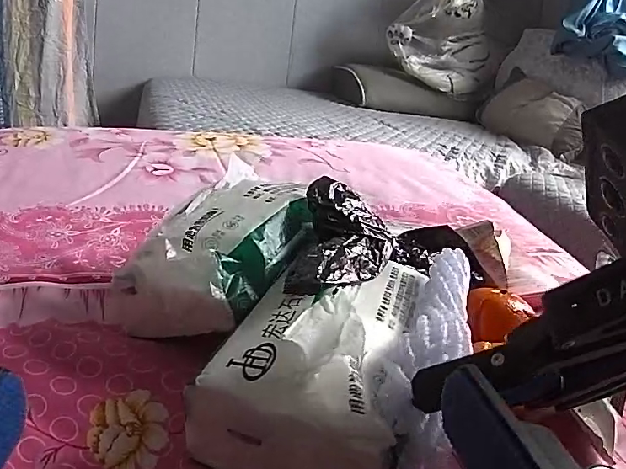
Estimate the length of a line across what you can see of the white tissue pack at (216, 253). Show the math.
Physical span ≈ 12.4 cm
Opposite edges: (141, 336), (281, 184)
Apparent span = √((281 − 141)² + (336 − 184)²) = 207 px
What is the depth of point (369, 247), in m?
0.280
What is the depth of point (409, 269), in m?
0.289
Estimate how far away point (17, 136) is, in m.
0.636
